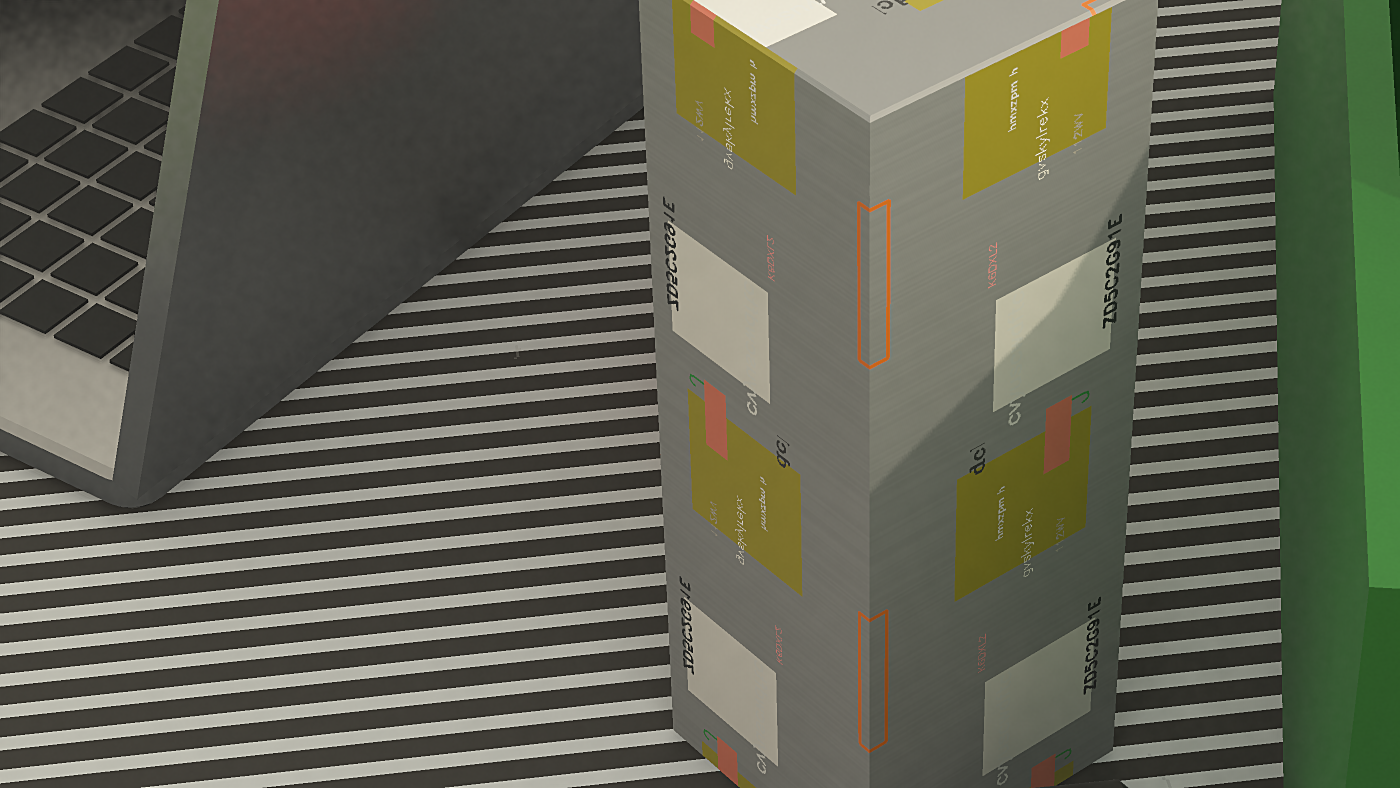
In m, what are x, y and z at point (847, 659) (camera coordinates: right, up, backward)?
(0.030, -0.054, -0.709)

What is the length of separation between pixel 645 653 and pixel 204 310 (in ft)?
0.423

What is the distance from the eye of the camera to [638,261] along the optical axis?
36.53 inches

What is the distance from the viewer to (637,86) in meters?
0.970

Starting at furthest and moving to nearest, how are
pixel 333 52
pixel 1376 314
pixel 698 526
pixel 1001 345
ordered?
1. pixel 333 52
2. pixel 698 526
3. pixel 1001 345
4. pixel 1376 314

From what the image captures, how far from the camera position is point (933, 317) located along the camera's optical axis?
661 millimetres

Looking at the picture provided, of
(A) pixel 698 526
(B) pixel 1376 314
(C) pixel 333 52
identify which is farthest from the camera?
(C) pixel 333 52

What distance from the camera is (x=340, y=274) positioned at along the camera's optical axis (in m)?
0.869

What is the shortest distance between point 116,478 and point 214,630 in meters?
0.051

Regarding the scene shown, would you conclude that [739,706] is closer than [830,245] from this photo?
No

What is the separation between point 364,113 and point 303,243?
0.037m

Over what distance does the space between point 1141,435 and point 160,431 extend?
239 mm

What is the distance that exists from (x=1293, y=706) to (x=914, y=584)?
0.101 metres

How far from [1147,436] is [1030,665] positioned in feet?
0.456

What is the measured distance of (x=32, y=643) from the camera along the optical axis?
2.682ft

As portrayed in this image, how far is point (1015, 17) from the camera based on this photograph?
646 millimetres

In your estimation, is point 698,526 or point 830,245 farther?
point 698,526

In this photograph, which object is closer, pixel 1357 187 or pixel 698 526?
pixel 1357 187

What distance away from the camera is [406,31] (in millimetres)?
814

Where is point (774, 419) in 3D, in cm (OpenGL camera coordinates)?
(1.5, -0.5, -69.3)

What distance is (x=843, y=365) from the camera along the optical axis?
663mm

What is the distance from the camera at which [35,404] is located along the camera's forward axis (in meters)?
0.868

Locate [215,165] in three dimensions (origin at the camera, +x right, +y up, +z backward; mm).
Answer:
(-106, 50, -770)
